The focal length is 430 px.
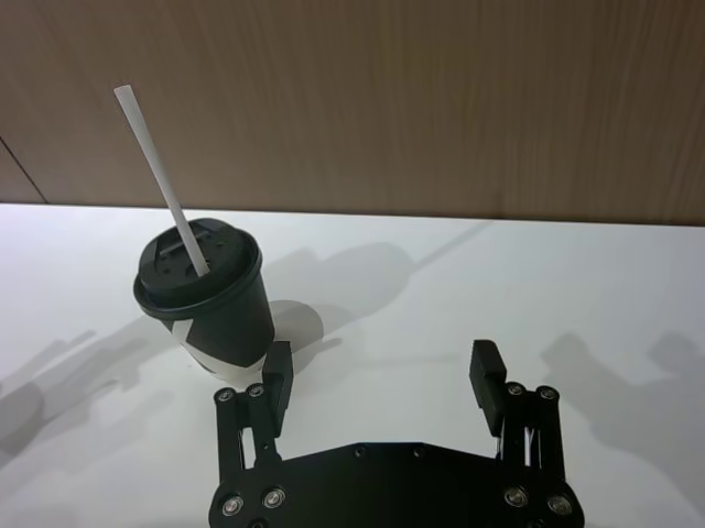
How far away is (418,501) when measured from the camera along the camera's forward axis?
101 millimetres

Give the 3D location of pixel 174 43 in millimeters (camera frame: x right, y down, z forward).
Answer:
(-176, -215, 418)

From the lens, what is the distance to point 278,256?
1.496 ft

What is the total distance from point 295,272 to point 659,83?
34.2 centimetres

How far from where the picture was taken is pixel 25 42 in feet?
1.53

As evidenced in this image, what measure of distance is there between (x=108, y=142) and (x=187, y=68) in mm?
176

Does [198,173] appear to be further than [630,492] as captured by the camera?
Yes

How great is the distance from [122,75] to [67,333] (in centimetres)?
27.5

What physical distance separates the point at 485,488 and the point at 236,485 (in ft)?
0.20

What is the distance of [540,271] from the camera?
0.38m

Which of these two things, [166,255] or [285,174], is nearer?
[166,255]

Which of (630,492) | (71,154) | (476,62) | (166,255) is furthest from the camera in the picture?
(71,154)

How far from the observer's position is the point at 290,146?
1.516 ft

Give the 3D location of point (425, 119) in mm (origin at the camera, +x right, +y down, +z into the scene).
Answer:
(65, -134, 399)

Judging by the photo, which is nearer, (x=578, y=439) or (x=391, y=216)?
(x=578, y=439)

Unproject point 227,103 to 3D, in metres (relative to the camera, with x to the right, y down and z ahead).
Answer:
(-0.132, -0.166, 0.447)

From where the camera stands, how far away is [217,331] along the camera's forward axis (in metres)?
0.29

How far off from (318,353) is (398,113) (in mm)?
230

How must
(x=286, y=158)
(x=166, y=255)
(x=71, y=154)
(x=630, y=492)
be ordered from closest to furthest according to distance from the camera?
1. (x=630, y=492)
2. (x=166, y=255)
3. (x=286, y=158)
4. (x=71, y=154)

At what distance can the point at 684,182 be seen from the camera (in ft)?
1.21

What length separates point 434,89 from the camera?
1.238 ft

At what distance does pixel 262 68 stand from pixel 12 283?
376 mm

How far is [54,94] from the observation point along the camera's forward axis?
0.50 meters
